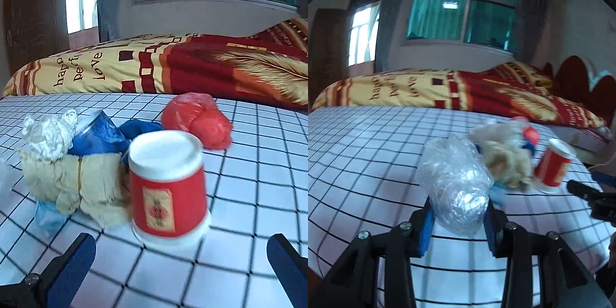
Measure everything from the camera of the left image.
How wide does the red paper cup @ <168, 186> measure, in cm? Approximately 5.6 centimeters.
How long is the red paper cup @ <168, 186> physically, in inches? I'd say 3.8 inches.
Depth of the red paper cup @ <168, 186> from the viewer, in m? Roughly 0.130 meters from the viewpoint.
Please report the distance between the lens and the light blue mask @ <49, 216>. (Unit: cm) Its depth is about 16.8 centimeters.
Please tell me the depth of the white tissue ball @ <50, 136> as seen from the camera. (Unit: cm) Approximately 14.9 centimeters.
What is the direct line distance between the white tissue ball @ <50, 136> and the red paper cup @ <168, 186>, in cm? Around 11.3 centimeters.
